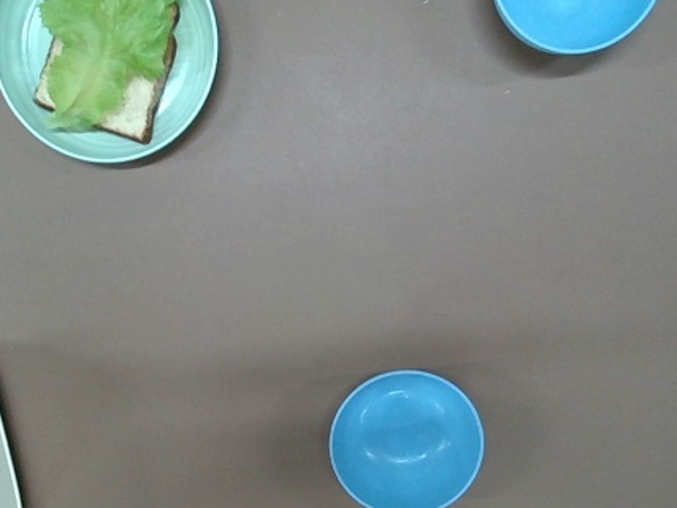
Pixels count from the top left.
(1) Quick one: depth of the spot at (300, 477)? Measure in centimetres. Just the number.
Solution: 57.9
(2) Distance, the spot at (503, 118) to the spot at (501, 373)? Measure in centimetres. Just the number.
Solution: 23.0
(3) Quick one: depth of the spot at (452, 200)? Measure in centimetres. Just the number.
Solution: 56.0
